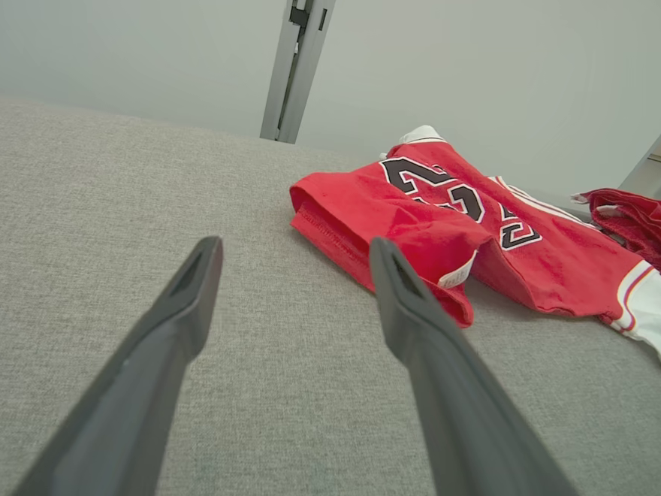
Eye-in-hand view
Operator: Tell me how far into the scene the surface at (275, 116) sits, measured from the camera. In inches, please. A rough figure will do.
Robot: Around 28 in
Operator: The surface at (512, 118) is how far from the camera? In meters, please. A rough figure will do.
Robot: Around 0.85 m
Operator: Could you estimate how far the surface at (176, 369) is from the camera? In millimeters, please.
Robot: Around 72 mm
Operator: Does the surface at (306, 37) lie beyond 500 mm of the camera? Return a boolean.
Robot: True
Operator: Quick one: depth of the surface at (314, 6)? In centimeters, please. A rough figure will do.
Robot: Around 60 cm
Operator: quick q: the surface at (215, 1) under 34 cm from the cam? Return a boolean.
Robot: False
